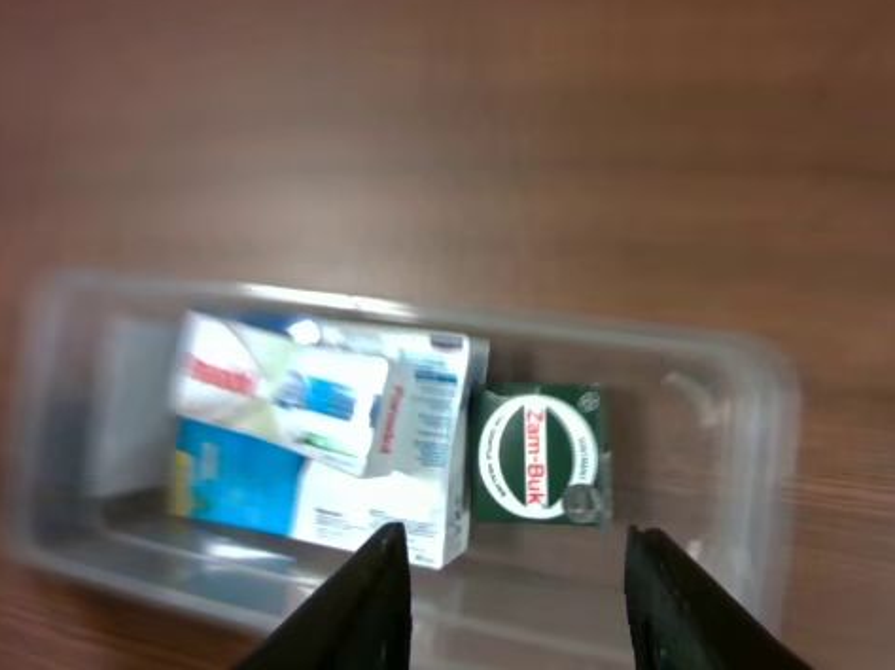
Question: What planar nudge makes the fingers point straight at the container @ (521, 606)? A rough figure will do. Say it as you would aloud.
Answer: Left seven millimetres and down one hundred eighty-six millimetres.

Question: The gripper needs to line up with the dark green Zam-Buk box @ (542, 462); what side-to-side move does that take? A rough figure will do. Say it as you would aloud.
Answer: Right three millimetres.

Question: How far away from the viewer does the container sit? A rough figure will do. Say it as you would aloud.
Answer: Three hundred ten millimetres.

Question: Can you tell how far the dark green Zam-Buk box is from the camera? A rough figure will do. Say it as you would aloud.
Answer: Two hundred eighty-one millimetres.

